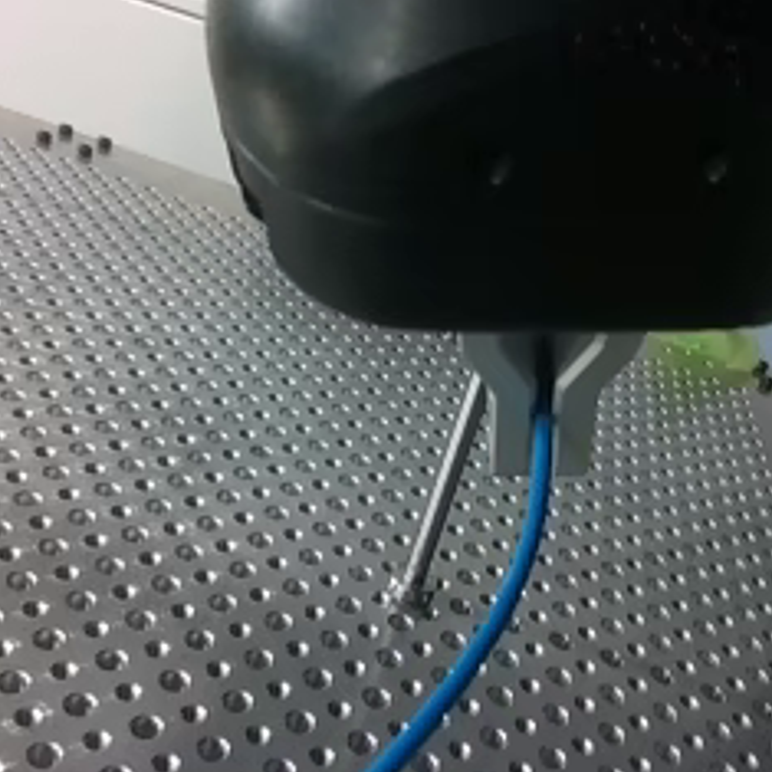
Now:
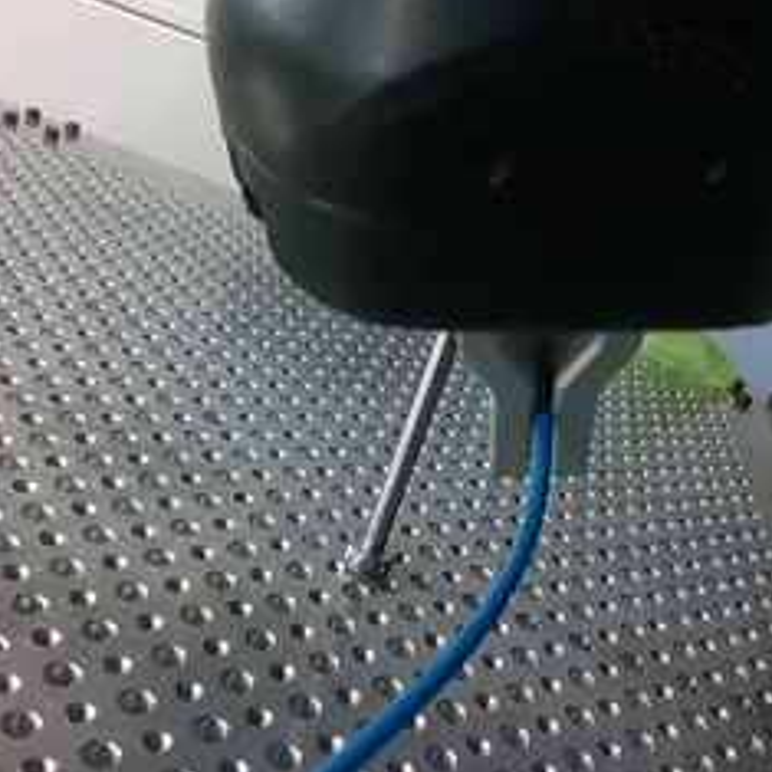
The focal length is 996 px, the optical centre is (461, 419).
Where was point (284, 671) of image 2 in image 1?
[340, 707]
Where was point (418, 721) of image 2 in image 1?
[464, 748]
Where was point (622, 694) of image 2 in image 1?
[651, 708]
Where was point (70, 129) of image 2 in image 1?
[102, 144]
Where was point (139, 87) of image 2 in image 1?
[161, 76]
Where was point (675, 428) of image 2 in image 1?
[698, 421]
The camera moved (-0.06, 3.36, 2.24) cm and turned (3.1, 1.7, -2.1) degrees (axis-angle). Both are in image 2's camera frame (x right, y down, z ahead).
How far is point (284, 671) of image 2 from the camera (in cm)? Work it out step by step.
Match in image 1: (340, 707)
Lens distortion: small
With the camera's turn undone = (340, 707) rotated by (-3.1, -1.7, 2.1) degrees = (296, 762)
Parallax in y = 762 - 671 = 91 px
Pixels from centre = 762 - 419 = 343 px
Depth = (focal length * move down - pixels from centre * move ahead) / parallax = (996 * 3.36 - 343 * 2.24) / 91 = (3346.56 - 768.32) / 91 = 2578.24 / 91 = 28.3 cm
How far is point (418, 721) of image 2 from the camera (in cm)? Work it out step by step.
Match in image 1: (464, 748)
Lens distortion: small
With the camera's turn undone = (464, 748) rotated by (-3.1, -1.7, 2.1) degrees = (421, 808)
Parallax in y = 808 - 721 = 87 px
Pixels from centre = 808 - 419 = 389 px
Depth = (focal length * move down - pixels from centre * move ahead) / parallax = (996 * 3.36 - 389 * 2.24) / 87 = (3346.56 - 871.36) / 87 = 2475.2 / 87 = 28.5 cm
